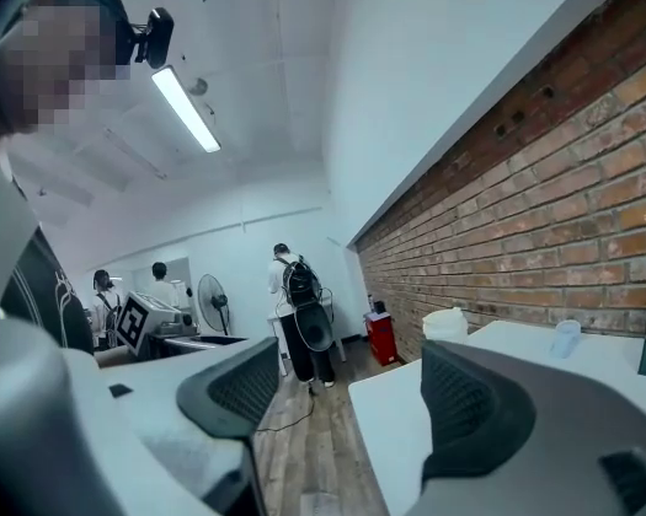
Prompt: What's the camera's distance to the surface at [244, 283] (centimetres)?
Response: Approx. 262.5 centimetres

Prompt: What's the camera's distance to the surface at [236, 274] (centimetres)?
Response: Approx. 263.6 centimetres

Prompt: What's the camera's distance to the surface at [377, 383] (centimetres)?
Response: Approx. 44.8 centimetres

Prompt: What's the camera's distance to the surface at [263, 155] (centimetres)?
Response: Approx. 277.1 centimetres

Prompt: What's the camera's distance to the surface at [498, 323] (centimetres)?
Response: Approx. 47.3 centimetres

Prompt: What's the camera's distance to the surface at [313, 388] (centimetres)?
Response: Approx. 164.5 centimetres

